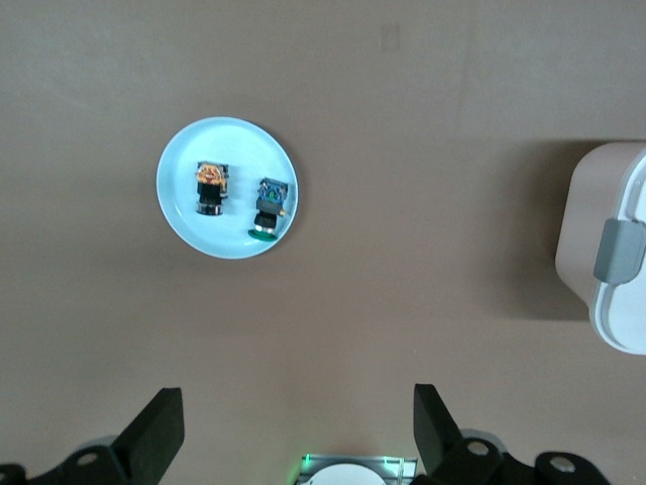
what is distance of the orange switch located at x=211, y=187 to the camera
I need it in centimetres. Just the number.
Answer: 49.6
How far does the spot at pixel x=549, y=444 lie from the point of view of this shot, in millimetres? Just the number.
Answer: 640
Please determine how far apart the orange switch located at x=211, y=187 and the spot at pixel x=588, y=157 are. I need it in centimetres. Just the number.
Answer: 46.7
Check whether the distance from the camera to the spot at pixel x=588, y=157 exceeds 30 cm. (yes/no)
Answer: yes
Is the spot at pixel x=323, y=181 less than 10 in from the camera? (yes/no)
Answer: no
